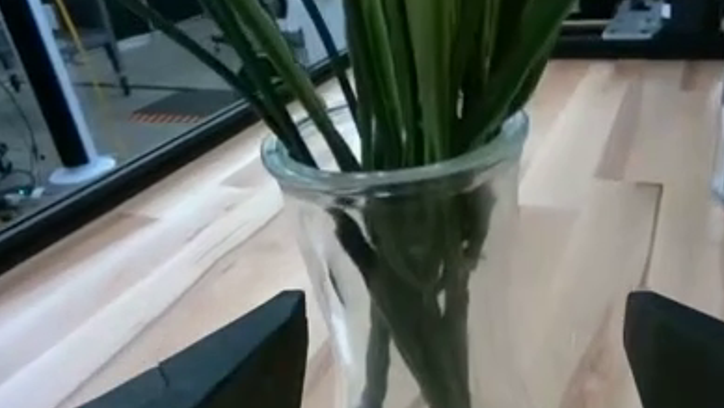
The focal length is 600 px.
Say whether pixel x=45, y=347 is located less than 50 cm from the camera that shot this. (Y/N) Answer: Y.
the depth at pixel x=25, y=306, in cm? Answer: 34.8
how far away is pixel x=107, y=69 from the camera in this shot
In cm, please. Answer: 432.2
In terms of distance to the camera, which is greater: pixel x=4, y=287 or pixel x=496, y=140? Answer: pixel x=4, y=287
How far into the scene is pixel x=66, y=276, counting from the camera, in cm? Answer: 37.1
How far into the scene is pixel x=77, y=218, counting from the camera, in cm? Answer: 42.8
